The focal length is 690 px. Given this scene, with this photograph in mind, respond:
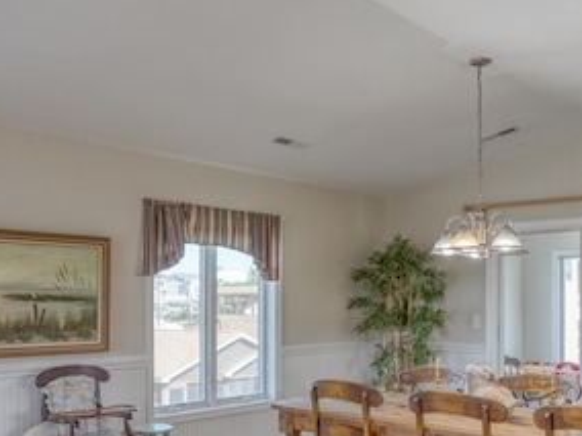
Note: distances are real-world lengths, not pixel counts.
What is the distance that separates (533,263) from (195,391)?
3.59 metres

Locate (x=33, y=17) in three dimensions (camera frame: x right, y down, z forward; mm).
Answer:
(-1121, -865, 3281)

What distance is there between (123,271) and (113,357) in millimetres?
596

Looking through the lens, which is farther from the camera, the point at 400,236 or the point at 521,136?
the point at 400,236

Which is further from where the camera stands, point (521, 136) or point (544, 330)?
point (544, 330)

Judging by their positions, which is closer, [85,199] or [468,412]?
[468,412]

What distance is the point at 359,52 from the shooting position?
12.8 feet

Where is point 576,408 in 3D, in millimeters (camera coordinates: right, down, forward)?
(1214, 807, 2744)

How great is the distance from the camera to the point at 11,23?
3309 millimetres

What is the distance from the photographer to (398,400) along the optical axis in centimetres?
413

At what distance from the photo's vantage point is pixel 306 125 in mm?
4897

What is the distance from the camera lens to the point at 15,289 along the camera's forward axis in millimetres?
4304

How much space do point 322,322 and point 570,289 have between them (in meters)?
2.35

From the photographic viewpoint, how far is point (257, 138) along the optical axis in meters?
5.04

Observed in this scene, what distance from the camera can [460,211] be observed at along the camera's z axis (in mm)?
6217

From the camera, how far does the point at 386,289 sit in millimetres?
6263

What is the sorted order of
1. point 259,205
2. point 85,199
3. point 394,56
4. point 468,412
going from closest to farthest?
point 468,412 < point 394,56 < point 85,199 < point 259,205

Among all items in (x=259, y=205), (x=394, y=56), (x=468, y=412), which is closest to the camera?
(x=468, y=412)

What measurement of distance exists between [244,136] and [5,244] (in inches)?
67.5

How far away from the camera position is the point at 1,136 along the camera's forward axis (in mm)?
4384

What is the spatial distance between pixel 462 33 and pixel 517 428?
202 cm

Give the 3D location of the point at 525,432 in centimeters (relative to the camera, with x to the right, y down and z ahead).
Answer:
(114, 105, 315)

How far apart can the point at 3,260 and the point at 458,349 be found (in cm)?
391
